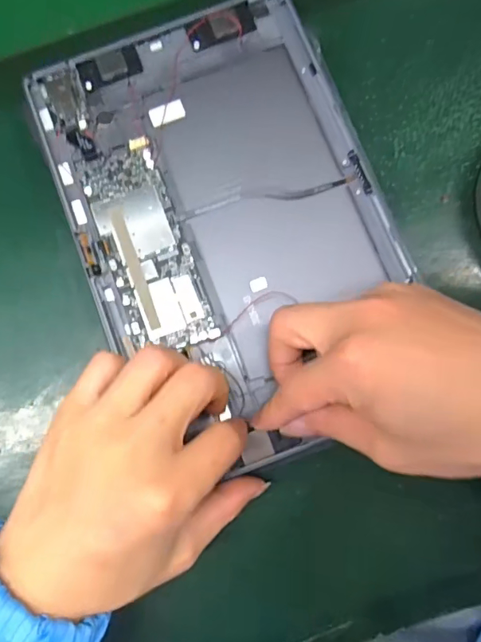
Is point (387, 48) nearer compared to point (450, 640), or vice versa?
point (387, 48)

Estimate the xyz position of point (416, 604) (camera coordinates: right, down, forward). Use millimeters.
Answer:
(91, 148, 261)

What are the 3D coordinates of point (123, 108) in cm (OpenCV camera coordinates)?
(-7.0, -12.6, 27.6)

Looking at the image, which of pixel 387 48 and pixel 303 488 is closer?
pixel 303 488

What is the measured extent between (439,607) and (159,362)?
19.8cm

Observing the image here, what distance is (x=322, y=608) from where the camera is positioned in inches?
10.26

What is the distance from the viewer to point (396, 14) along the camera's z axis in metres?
0.30

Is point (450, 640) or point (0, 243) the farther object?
point (450, 640)

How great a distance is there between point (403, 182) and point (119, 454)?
22.3cm

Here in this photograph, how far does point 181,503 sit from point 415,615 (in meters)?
0.16

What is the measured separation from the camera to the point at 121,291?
0.26 meters

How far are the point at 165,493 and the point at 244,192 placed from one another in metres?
0.17

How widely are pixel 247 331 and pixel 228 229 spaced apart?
61mm

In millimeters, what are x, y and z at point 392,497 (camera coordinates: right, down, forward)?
(81, 95, 267)

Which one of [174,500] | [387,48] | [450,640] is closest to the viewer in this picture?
[174,500]

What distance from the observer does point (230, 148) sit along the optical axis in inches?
11.09

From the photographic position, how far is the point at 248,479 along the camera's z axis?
246mm

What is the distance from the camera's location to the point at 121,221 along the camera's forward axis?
26.7 centimetres

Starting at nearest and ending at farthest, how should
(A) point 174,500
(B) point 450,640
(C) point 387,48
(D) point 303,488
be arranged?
1. (A) point 174,500
2. (D) point 303,488
3. (C) point 387,48
4. (B) point 450,640

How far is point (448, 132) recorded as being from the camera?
296 mm

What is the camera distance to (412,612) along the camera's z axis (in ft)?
0.86

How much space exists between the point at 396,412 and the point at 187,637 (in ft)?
0.57

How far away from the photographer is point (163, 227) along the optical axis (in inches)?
10.49
